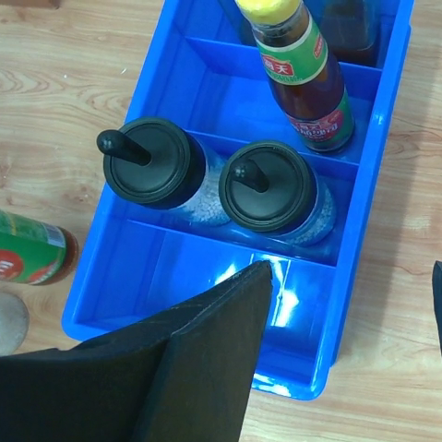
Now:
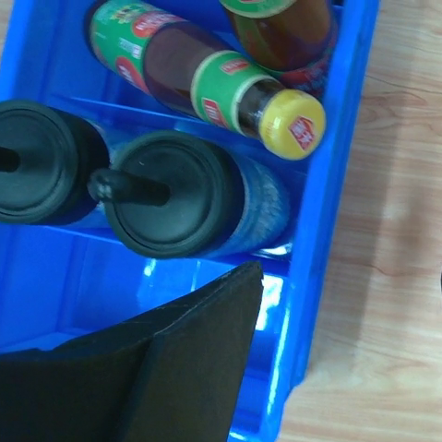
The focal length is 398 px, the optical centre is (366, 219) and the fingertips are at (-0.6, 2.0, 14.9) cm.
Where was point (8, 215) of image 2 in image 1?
[133, 196]
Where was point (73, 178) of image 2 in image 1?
[184, 175]
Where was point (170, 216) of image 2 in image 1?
[265, 201]
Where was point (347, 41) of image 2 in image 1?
[381, 92]
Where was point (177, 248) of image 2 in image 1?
[266, 225]
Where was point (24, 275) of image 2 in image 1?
[120, 259]
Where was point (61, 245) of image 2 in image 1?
[147, 238]
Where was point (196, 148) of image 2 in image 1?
[289, 153]
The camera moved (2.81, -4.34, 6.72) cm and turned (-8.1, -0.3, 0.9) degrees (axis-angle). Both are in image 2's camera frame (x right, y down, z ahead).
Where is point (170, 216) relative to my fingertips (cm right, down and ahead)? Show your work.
Same point in image 1: (265, 201)
Lens distortion: small
Corrected for the turn = (265, 201) rotated by (8.1, 0.3, -0.9) degrees = (265, 146)
Shift in x = 265 - 170 = 95 px
Pixels from centre = 265 - 366 = -101 px
Depth = (focal length × move right - pixels from centre × move ahead) / shift = (398 × 2.81 - (-101) × 6.72) / 95 = (1118.38 - (-678.72)) / 95 = 1797.1 / 95 = 18.9 cm
Right of the camera = (x - centre x) × depth / focal length = (170 - 366) × 18.9 / 398 = -9.3 cm
Down from the camera = (y - centre y) × depth / focal length = (216 - 219) × 18.9 / 398 = -0.1 cm
From the fingertips = (right, down, depth) - fingertips = (-9.3, -0.1, 18.9) - (-0.6, 2.0, 14.9) = (-8.7, -2.1, 4.0) cm
Between the fingers? no
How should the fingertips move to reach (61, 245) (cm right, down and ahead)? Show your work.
Same point in image 1: (147, 238)
Lens distortion: small
Corrected for the turn = (147, 238) rotated by (8.1, 0.3, -0.9) degrees = (149, 185)
Shift in x = 149 - 61 = 88 px
Pixels from centre = 149 - 366 = -217 px
Depth = (focal length × move right - pixels from centre × move ahead) / shift = (398 × 2.81 - (-217) × 6.72) / 88 = (1118.38 - (-1458.24)) / 88 = 2576.62 / 88 = 29.3 cm
Right of the camera ≈ -22.7 cm
Down from the camera ≈ 2.0 cm
From the fingertips = (right, down, depth) - fingertips = (-22.7, 2.0, 29.3) - (-0.6, 2.0, 14.9) = (-22.1, 0.0, 14.4) cm
Between the fingers? no
